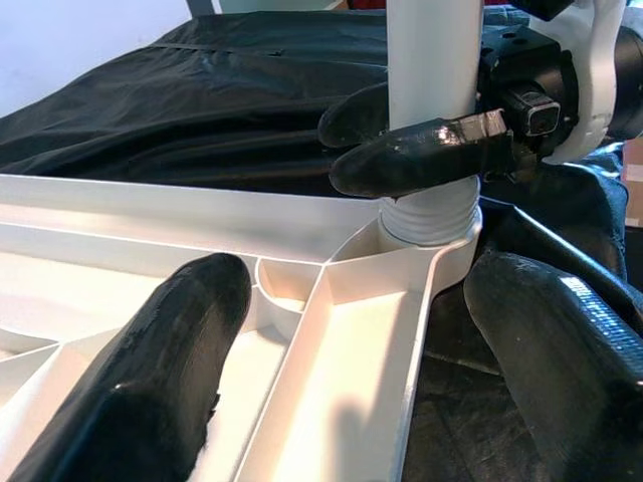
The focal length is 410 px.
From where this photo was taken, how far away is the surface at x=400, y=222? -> 8.5 in.
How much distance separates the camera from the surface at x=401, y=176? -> 6.5 in.
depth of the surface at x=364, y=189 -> 6.9 in.
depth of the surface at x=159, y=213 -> 11.5 in.
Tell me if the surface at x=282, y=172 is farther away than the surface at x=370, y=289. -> Yes.
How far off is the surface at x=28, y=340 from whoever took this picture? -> 9.0 in.
